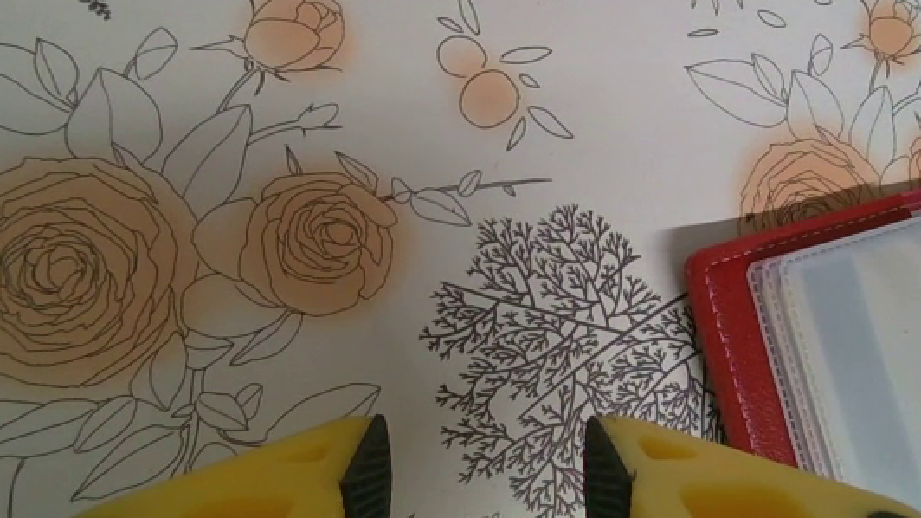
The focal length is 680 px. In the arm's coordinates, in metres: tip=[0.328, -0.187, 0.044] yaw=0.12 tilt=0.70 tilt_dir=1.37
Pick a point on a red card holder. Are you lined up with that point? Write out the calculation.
Red card holder: pixel (717, 272)
Where the gripper would land if lowered straight down: (444, 423)
Offset right in the image: about 0.053 m
Offset up in the image: about 0.027 m
Image right, in the arm's axes = (cos(yaw), sin(yaw)) = (cos(0.12), sin(0.12)) = (0.993, 0.120)
Image up, in the arm's axes = (-sin(yaw), cos(yaw)) = (-0.120, 0.993)
Move = offset right * image right + offset up * image up = 0.053 * (0.993, 0.120) + 0.027 * (-0.120, 0.993) = (0.049, 0.033) m
New position = tip + move = (0.328, -0.187) + (0.049, 0.033) = (0.377, -0.154) m
Length of the move = sqrt(0.049^2 + 0.033^2) = 0.059 m
Lined up (within 0.02 m)? 0.059 >= 0.02, so no
